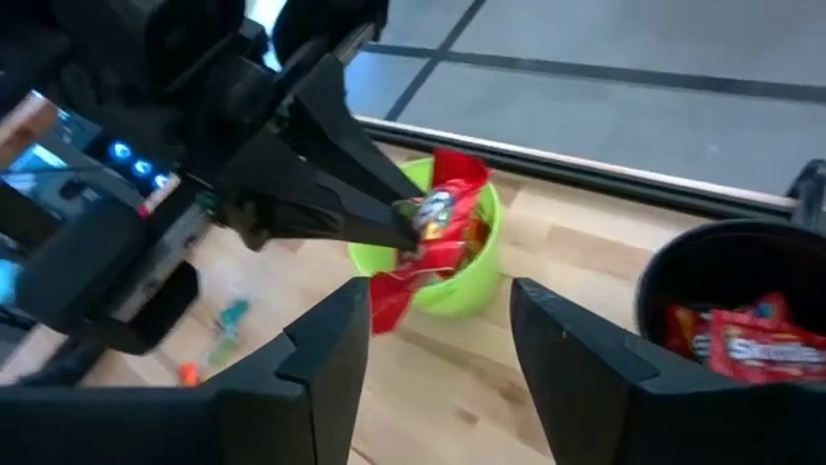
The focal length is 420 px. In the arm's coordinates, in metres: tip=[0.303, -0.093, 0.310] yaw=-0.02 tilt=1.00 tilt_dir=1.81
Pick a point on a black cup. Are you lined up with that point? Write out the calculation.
Black cup: pixel (736, 260)
Spot straight below the gripper: (567, 448)
Offset right in the image ≈ 0.154 m
Offset up in the image ≈ 0.114 m
Image right, in the arm's axes = (cos(yaw), sin(yaw)) = (cos(-0.02), sin(-0.02)) = (1.000, -0.020)
Image up, in the arm's axes = (-sin(yaw), cos(yaw)) = (0.020, 1.000)
Move = offset right × image right + offset up × image up = 0.154 × (1.000, -0.020) + 0.114 × (0.020, 1.000) = (0.156, 0.111) m
New position = tip + move = (0.303, -0.093) + (0.156, 0.111) = (0.459, 0.018) m
Length of the move = √(0.156² + 0.111²) = 0.191 m
Lined up (within 0.02 m)? 0.191 ≥ 0.02, so no
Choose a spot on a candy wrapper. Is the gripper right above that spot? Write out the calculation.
Candy wrapper: pixel (443, 215)
Spot straight below the gripper: (567, 448)
Offset right in the image ≈ -0.005 m
Offset up in the image ≈ 0.037 m
Image right, in the arm's axes = (cos(yaw), sin(yaw)) = (cos(-0.02), sin(-0.02)) = (1.000, -0.020)
Image up, in the arm's axes = (-sin(yaw), cos(yaw)) = (0.020, 1.000)
Move = offset right × image right + offset up × image up = -0.005 × (1.000, -0.020) + 0.037 × (0.020, 1.000) = (-0.004, 0.037) m
New position = tip + move = (0.303, -0.093) + (-0.004, 0.037) = (0.299, -0.056) m
Length of the move = √((-0.004)² + 0.037²) = 0.037 m
Lined up (within 0.02 m)? 0.037 ≥ 0.02, so no
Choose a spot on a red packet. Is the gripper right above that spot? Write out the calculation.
Red packet: pixel (764, 350)
Spot straight below the gripper: (567, 448)
Offset right in the image ≈ 0.150 m
Offset up in the image ≈ 0.050 m
Image right, in the arm's axes = (cos(yaw), sin(yaw)) = (cos(-0.02), sin(-0.02)) = (1.000, -0.020)
Image up, in the arm's axes = (-sin(yaw), cos(yaw)) = (0.020, 1.000)
Move = offset right × image right + offset up × image up = 0.150 × (1.000, -0.020) + 0.050 × (0.020, 1.000) = (0.151, 0.047) m
New position = tip + move = (0.303, -0.093) + (0.151, 0.047) = (0.454, -0.046) m
Length of the move = √(0.151² + 0.047²) = 0.158 m
Lined up (within 0.02 m)? 0.158 ≥ 0.02, so no
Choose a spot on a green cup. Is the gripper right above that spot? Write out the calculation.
Green cup: pixel (457, 297)
Spot straight below the gripper: (567, 448)
Offset right in the image ≈ -0.065 m
Offset up in the image ≈ 0.117 m
Image right, in the arm's axes = (cos(yaw), sin(yaw)) = (cos(-0.02), sin(-0.02)) = (1.000, -0.020)
Image up, in the arm's axes = (-sin(yaw), cos(yaw)) = (0.020, 1.000)
Move = offset right × image right + offset up × image up = -0.065 × (1.000, -0.020) + 0.117 × (0.020, 1.000) = (-0.063, 0.118) m
New position = tip + move = (0.303, -0.093) + (-0.063, 0.118) = (0.240, 0.025) m
Length of the move = √((-0.063)² + 0.118²) = 0.134 m
Lined up (within 0.02 m)? 0.134 ≥ 0.02, so no
